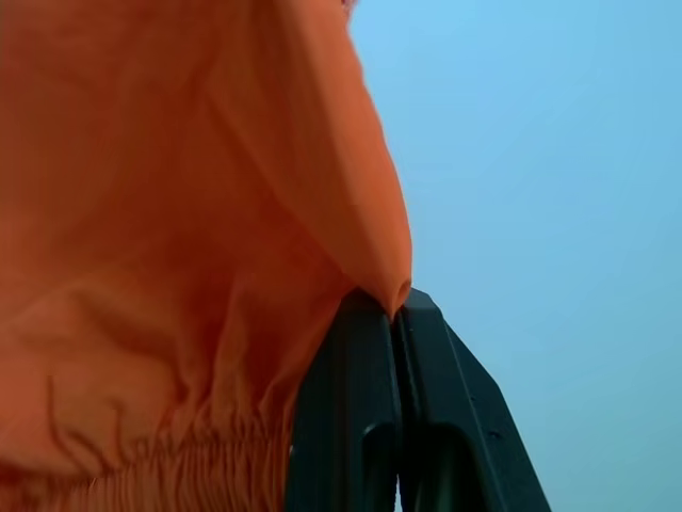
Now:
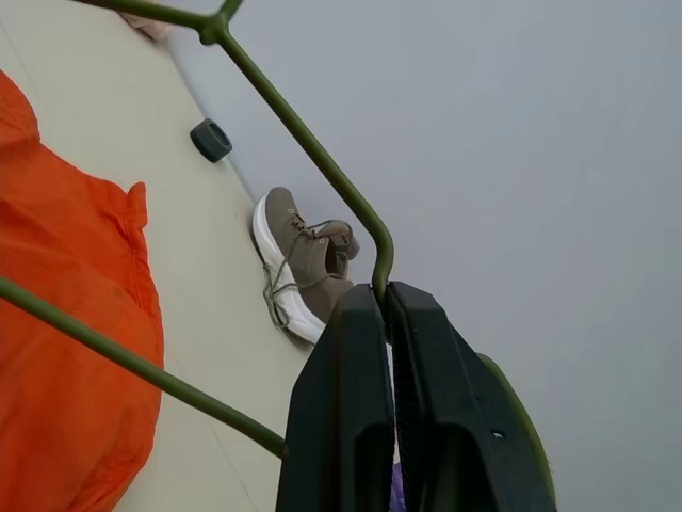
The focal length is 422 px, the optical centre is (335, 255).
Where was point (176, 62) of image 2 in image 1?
out of view
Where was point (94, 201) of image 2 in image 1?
out of view
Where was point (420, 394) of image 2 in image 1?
on the gripper
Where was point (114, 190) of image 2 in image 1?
out of view
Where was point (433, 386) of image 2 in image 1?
on the gripper
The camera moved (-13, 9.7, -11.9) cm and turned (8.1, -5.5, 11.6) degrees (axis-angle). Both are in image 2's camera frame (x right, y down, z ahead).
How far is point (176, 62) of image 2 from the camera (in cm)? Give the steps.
Same point in image 1: out of view, so can't triangulate
Depth by eye ≈ 73.2 cm
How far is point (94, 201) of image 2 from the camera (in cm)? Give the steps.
Same point in image 1: out of view, so can't triangulate
Depth by eye ≈ 34.4 cm
